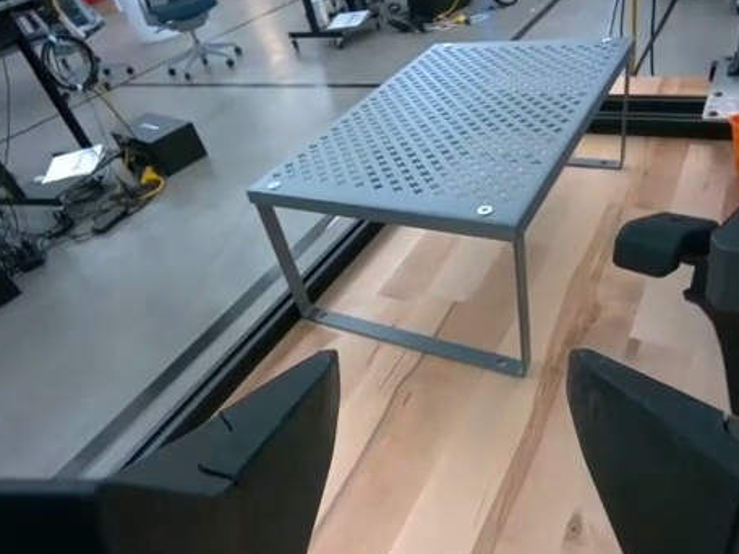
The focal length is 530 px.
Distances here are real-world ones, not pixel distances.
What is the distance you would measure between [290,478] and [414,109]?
0.418 meters

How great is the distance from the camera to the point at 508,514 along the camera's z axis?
0.992 feet

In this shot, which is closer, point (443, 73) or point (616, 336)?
point (616, 336)

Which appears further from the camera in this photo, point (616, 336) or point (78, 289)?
point (78, 289)

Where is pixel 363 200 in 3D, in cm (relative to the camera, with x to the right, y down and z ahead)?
(-0.3, -5.1, 35.2)

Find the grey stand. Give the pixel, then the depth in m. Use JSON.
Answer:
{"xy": [446, 117], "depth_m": 0.425}

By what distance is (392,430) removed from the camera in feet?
1.208

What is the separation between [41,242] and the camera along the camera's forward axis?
9.050 feet

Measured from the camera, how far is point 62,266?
2558 millimetres

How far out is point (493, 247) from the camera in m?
0.498

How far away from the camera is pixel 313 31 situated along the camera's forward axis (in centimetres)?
421.7

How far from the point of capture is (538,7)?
149.51 inches

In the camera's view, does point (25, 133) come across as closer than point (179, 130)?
No

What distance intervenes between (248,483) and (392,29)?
179.46 inches

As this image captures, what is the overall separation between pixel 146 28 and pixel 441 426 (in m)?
5.800

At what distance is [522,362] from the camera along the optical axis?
37.2 cm

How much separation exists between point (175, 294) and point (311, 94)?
1933mm

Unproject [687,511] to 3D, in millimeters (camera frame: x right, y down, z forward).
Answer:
(42, 31, 66)
